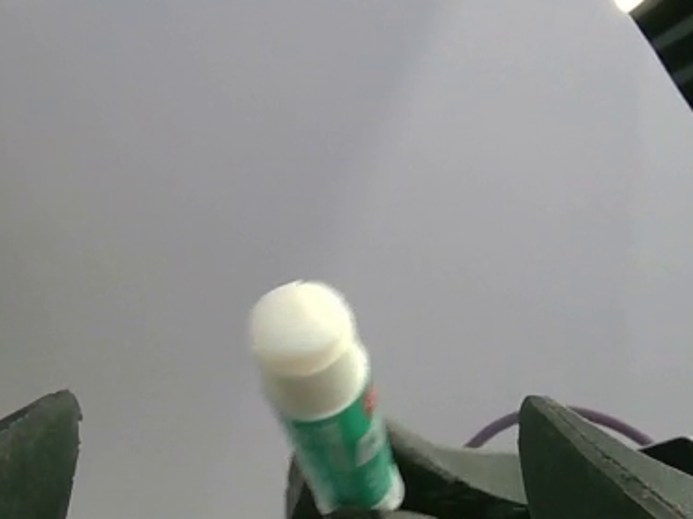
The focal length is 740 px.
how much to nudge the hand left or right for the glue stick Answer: 0.4 cm to the right
